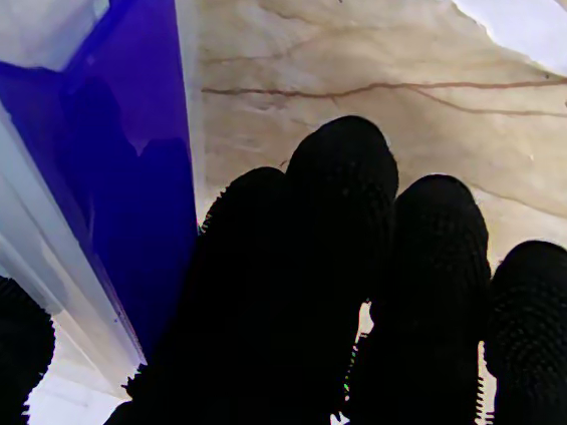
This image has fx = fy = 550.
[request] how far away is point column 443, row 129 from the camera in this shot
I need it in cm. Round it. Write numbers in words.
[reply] fourteen centimetres
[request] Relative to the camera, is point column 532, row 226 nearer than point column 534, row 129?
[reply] no
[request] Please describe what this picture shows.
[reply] Black, textured gripper fingers extend over a beige, marble-patterned surface with reddish-brown veins, beside a glossy blue-purple panel with pale edges on the left and a white item in the upper right corner.
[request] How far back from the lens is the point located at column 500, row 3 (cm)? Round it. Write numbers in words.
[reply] eleven centimetres
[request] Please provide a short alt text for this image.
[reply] Black robotic fingers above a veined, marble-like surface next to a blue-purple object.
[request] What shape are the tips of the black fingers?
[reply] Rounded
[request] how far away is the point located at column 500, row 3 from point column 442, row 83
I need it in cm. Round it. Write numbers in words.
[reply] two centimetres
